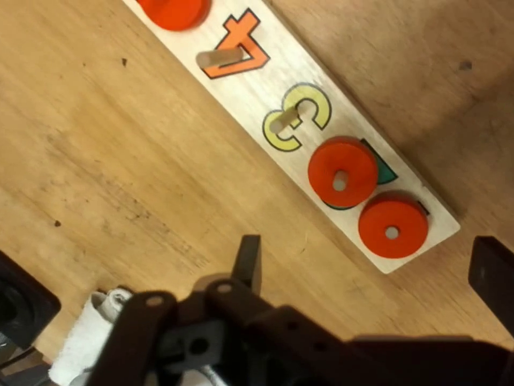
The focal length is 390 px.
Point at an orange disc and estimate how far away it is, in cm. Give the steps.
Location: (342, 164)
Endpoints: (323, 142), (362, 201)
Span in pixels = sqrt((362 - 323)^2 + (201 - 142)^2) = 71 px
Physical span: about 3.7 cm
Depth = focal length * physical span / span in pixels = 390 * 3.7 / 71 = 20.3 cm
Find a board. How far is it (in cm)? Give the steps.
Location: (276, 81)
Endpoints: (259, 144), (330, 77)
Span in pixels = sqrt((330 - 259)^2 + (144 - 77)^2) = 98 px
Physical span: about 5.6 cm
Depth = focal length * physical span / span in pixels = 390 * 5.6 / 98 = 22.3 cm
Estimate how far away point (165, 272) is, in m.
0.292
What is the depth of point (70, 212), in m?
0.290
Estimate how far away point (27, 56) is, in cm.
24.4
